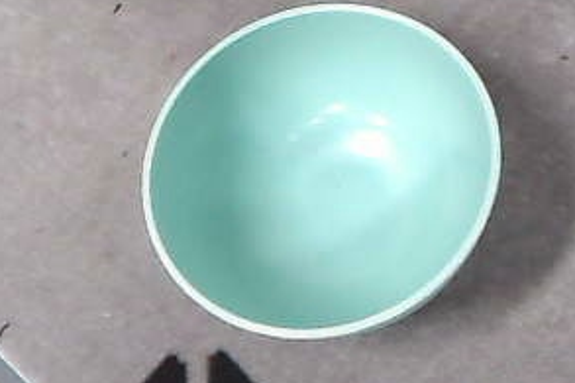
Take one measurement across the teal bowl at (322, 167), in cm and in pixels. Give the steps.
Actual size ≈ 12.5 cm
Edges: (144, 171), (499, 171)
Size in the image = 499 − 144 = 355 px
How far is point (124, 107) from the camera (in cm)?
39.6
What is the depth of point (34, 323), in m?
0.37
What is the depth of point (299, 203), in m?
0.35
